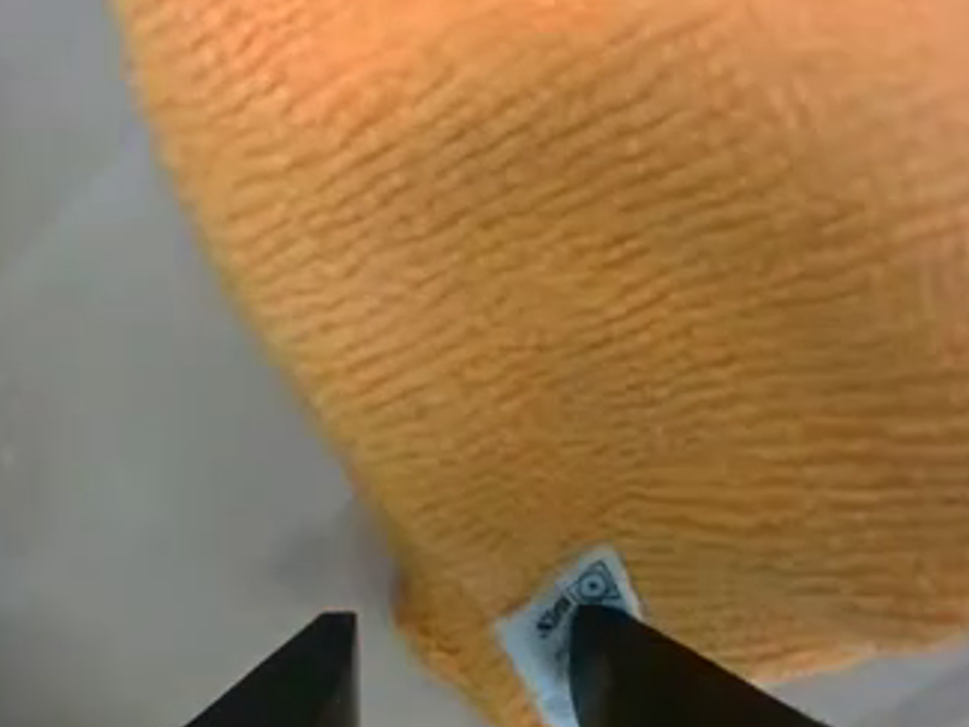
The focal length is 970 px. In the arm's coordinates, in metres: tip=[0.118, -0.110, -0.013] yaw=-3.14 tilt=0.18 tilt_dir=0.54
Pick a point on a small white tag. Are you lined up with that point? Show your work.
Small white tag: at (591, 582)
Going straight down, the gripper lands at: (463, 638)
Error right in the image ≈ 0.013 m
Error up in the image ≈ 0.009 m
Image right, in the arm's axes = (cos(yaw), sin(yaw)) = (cos(-3.14), sin(-3.14)) = (-1.000, -0.002)
Image up, in the arm's axes = (-sin(yaw), cos(yaw)) = (0.002, -1.000)
Move = error right · image right + error up · image up = 0.013 · (-1.000, -0.002) + 0.009 · (0.002, -1.000) = (-0.013, -0.009) m
Target = tip + move = (0.118, -0.110) + (-0.013, -0.009) = (0.105, -0.119) m
Length of the move = √((-0.013)² + (-0.009)²) = 0.016 m
Lined up (within 0.02 m)? 0.016 < 0.02, so yes
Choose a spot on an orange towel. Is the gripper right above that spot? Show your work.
Orange towel: at (764, 248)
Going straight down, the gripper lands at: (463, 638)
Error right in the image ≈ 0.025 m
Error up in the image ≈ 0.046 m
Image right, in the arm's axes = (cos(yaw), sin(yaw)) = (cos(-3.14), sin(-3.14)) = (-1.000, -0.002)
Image up, in the arm's axes = (-sin(yaw), cos(yaw)) = (0.002, -1.000)
Move = error right · image right + error up · image up = 0.025 · (-1.000, -0.002) + 0.046 · (0.002, -1.000) = (-0.025, -0.046) m
Target = tip + move = (0.118, -0.110) + (-0.025, -0.046) = (0.093, -0.156) m
Length of the move = √((-0.025)² + (-0.046)²) = 0.052 m
Lined up (within 0.02 m)? 0.052 ≥ 0.02, so no
